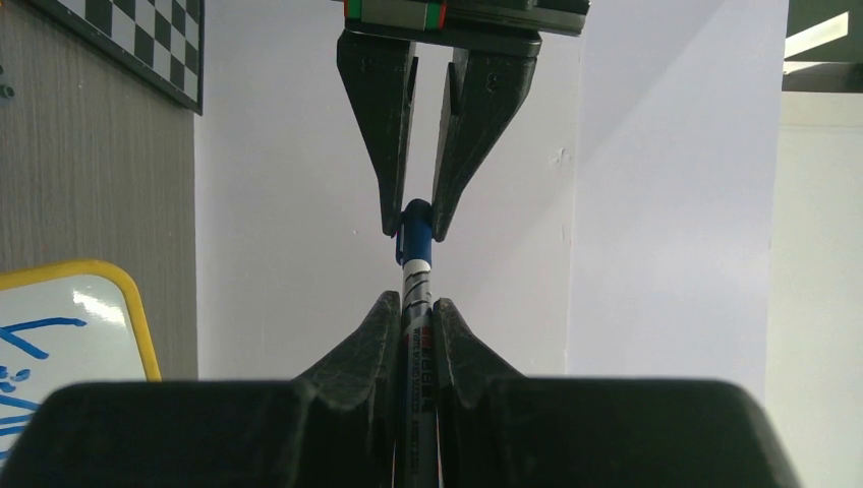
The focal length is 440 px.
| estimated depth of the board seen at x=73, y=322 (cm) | 18 |
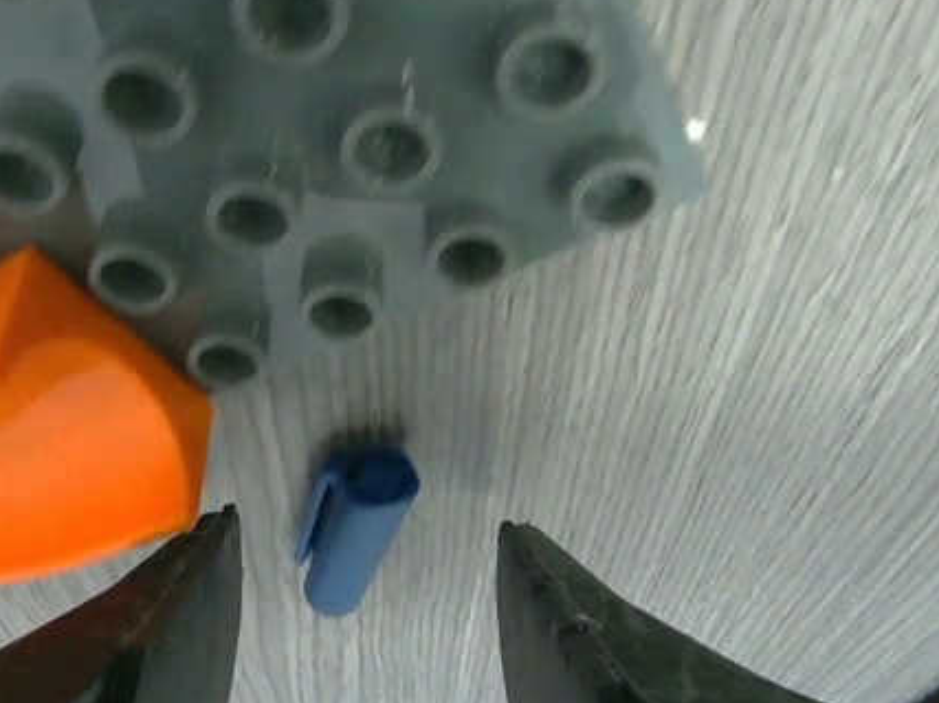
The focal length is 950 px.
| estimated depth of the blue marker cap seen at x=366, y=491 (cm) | 14 |
